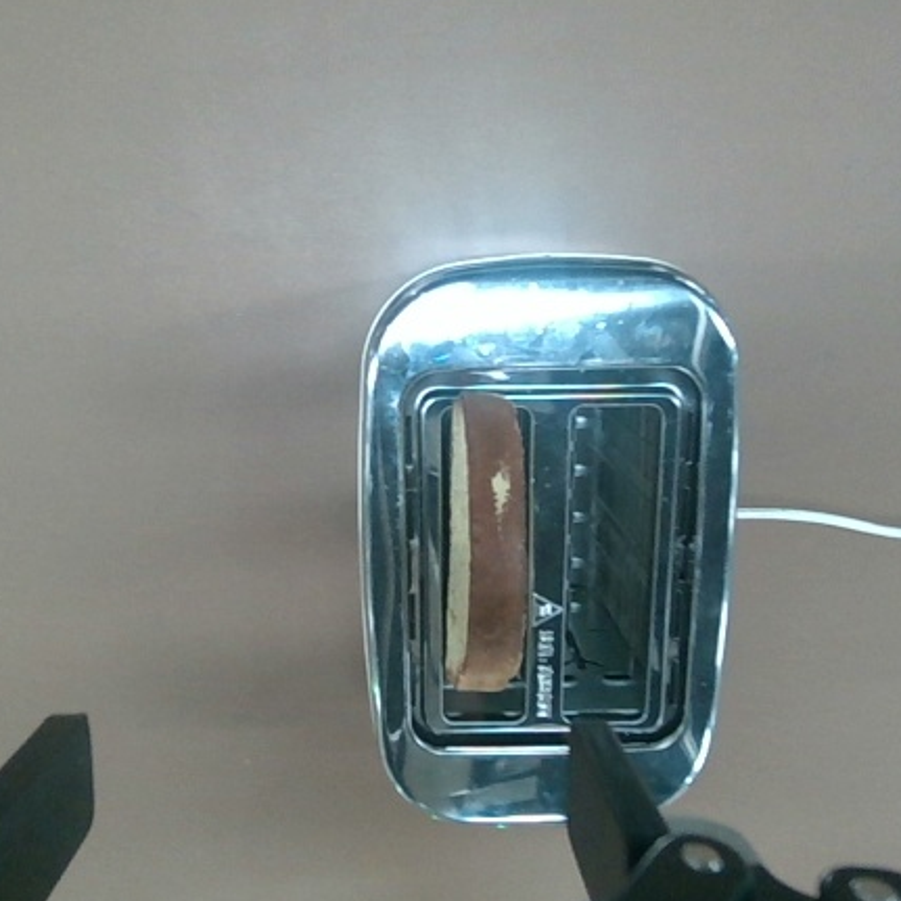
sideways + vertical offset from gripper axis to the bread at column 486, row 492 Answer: Right: 4.3 cm, then up: 3.2 cm
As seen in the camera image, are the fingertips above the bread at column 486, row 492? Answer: No
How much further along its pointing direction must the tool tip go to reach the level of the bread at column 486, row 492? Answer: ~10.6 cm
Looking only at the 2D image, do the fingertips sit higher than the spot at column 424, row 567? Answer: No
